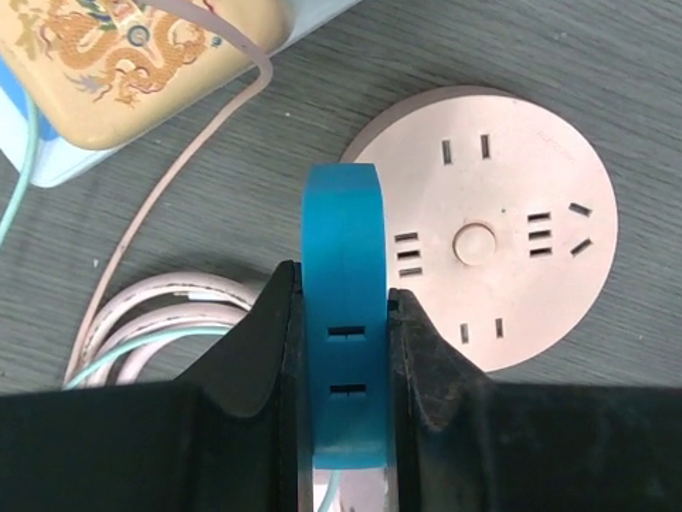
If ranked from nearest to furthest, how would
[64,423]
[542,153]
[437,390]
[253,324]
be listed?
1. [64,423]
2. [437,390]
3. [253,324]
4. [542,153]

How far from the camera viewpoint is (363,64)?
21.3 cm

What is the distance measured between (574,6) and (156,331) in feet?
0.63

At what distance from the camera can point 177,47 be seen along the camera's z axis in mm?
127

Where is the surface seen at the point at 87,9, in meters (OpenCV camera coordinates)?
(-0.051, -0.050, 0.124)

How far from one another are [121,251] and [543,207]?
0.505 feet

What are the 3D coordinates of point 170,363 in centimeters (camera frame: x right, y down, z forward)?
(-6.9, 4.3, 25.4)

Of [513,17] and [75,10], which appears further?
[513,17]

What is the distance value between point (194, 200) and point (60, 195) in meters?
0.05

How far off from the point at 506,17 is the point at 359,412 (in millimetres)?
153

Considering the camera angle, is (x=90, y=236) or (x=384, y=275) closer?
(x=384, y=275)

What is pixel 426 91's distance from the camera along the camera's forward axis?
217 millimetres

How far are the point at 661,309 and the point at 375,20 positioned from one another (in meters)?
0.17

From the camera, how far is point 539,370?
0.848ft

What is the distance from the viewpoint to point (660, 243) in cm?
23.9

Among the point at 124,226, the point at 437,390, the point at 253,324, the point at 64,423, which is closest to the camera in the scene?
the point at 64,423

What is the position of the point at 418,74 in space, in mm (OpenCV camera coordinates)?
(28, -65, 215)

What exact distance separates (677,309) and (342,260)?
193 millimetres

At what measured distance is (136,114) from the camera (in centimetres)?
13.3

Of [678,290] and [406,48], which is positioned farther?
[678,290]

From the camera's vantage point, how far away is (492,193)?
0.661 ft

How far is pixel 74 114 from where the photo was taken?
13.2cm

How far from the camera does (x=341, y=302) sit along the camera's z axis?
0.388 feet
